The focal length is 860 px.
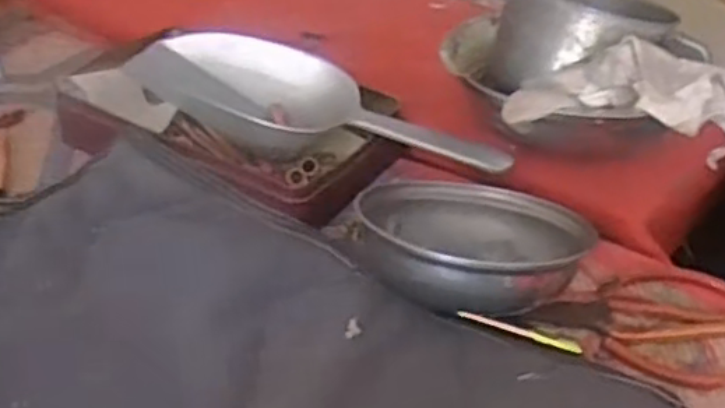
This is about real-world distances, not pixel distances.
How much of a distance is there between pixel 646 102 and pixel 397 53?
27.0 cm

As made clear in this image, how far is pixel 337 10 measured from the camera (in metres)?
0.868

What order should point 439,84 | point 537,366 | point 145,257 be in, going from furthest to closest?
1. point 439,84
2. point 145,257
3. point 537,366

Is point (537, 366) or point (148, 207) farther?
point (148, 207)

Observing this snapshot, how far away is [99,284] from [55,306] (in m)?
0.031

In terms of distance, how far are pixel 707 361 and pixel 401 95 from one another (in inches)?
12.93

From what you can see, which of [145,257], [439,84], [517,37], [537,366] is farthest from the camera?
[439,84]

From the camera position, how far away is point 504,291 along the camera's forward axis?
509 millimetres

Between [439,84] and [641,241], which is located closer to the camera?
[641,241]

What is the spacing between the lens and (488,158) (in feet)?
2.057

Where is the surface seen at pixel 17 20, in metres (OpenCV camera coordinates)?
(-0.349, -0.186, 0.864)

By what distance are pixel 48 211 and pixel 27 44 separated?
0.310m

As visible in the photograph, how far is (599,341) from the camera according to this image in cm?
52.9

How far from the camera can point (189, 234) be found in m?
0.585

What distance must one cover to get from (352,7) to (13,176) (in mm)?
381

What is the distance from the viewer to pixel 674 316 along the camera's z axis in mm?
544

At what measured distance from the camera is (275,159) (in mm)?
660

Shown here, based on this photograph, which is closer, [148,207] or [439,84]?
[148,207]

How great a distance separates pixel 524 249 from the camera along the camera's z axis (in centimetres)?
58.5

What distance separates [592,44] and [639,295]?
0.178 metres

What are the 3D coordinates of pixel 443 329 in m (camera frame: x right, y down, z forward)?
(0.048, 0.074, 0.509)

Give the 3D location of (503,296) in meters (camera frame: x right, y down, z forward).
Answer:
(0.084, 0.055, 0.510)

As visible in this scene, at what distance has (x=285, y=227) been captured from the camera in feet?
1.920
